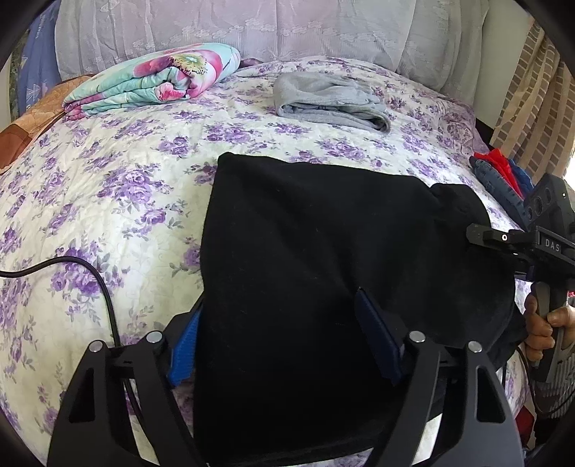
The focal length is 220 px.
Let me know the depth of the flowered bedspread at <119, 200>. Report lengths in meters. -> 0.143 m
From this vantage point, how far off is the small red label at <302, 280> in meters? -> I don't see any small red label in this image.
